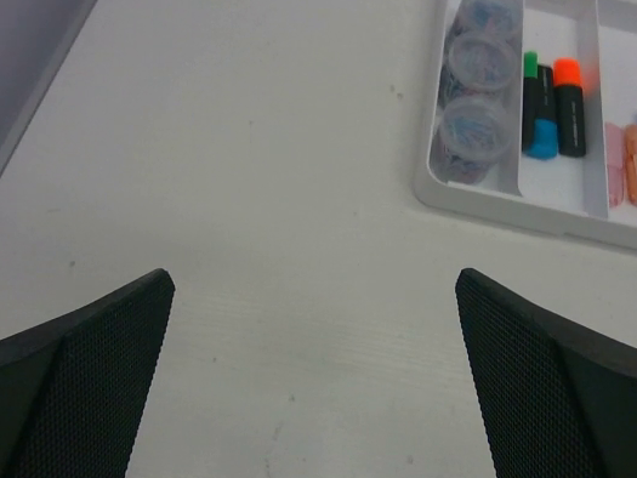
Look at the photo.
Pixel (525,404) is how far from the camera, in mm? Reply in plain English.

Pixel (525,404) has a depth from the camera of 97 mm.

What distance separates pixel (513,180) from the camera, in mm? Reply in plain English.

Pixel (513,180) lies at roughly 384 mm from the camera.

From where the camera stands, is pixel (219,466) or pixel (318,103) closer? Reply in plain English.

Looking at pixel (219,466) and pixel (318,103), the camera sits closer to pixel (219,466).

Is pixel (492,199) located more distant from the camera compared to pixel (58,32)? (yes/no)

No

